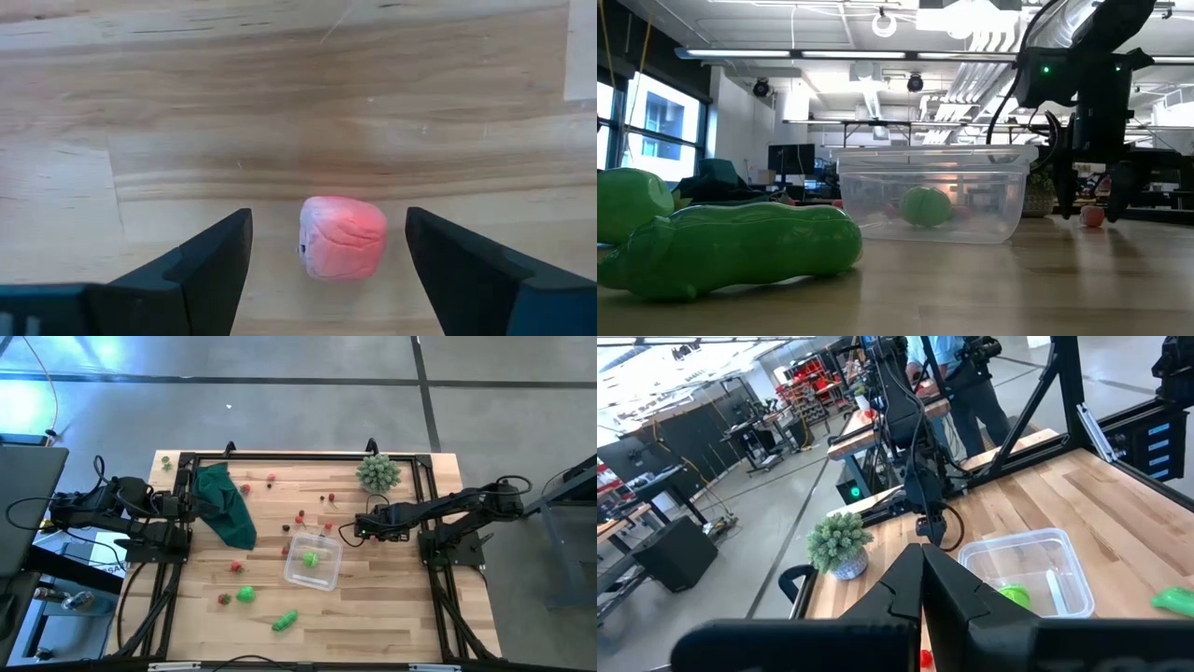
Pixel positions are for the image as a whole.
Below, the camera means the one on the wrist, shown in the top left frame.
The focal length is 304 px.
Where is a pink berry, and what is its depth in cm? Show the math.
Pixel: (343, 237)
Edge pixels: (300, 236), (387, 239)
Size in the image = sqrt((387 - 300)**2 + (239 - 236)**2) = 87 px
Physical size ~ 2.9 cm
Distance = focal length * physical size / size in the image = 304 * 2.9 / 87 = 10.1 cm
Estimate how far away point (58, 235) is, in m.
0.123
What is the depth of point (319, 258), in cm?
10.0
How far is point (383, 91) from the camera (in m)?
0.107
